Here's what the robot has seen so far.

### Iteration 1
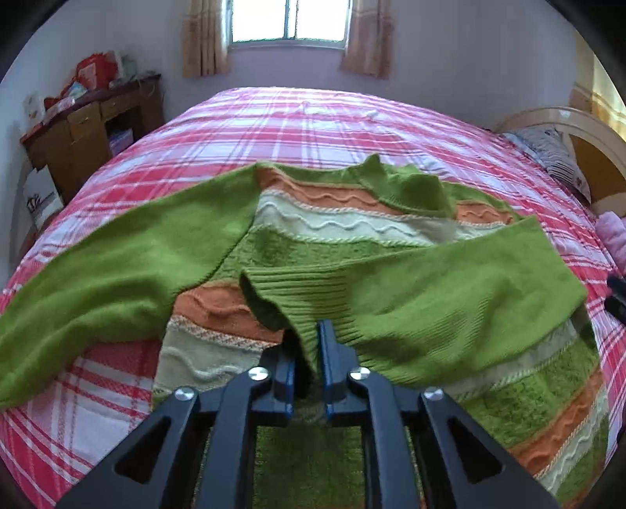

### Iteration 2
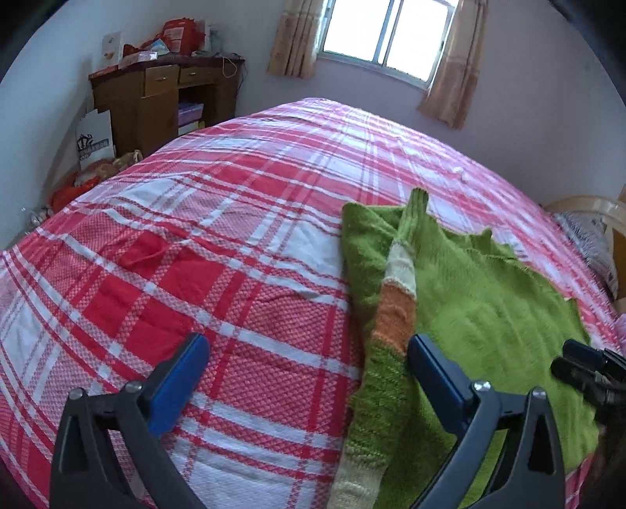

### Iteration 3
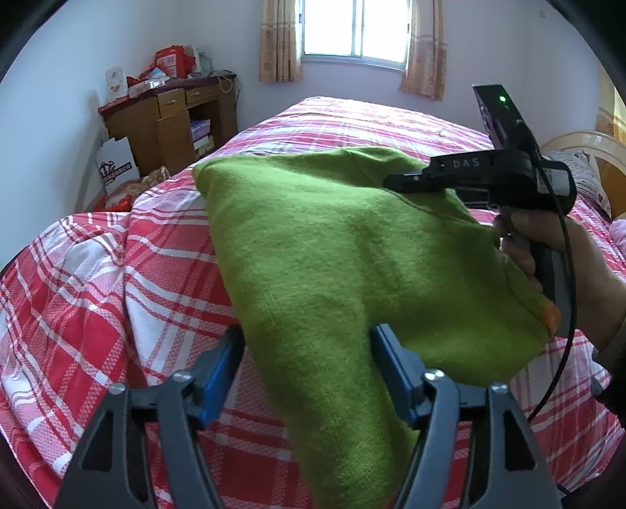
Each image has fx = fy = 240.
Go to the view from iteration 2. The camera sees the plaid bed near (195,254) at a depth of 5.2 in.
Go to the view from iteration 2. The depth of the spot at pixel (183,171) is 7.9 in.
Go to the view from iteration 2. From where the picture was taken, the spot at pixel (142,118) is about 33.2 in away.
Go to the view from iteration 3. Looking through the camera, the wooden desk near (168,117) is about 40.9 in away.
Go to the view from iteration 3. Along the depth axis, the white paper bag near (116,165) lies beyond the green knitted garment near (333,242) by 37.6 in.
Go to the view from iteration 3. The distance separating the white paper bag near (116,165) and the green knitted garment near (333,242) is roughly 66.0 in.
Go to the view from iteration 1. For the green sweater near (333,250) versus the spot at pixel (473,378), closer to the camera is the spot at pixel (473,378).
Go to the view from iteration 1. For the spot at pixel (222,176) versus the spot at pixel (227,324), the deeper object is the spot at pixel (222,176).
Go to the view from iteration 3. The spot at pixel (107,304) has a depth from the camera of 4.7 in.
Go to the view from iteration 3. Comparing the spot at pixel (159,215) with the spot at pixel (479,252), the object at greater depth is the spot at pixel (159,215).
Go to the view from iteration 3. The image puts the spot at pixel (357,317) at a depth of 4.2 in.
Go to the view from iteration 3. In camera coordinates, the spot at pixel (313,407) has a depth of 3.1 in.
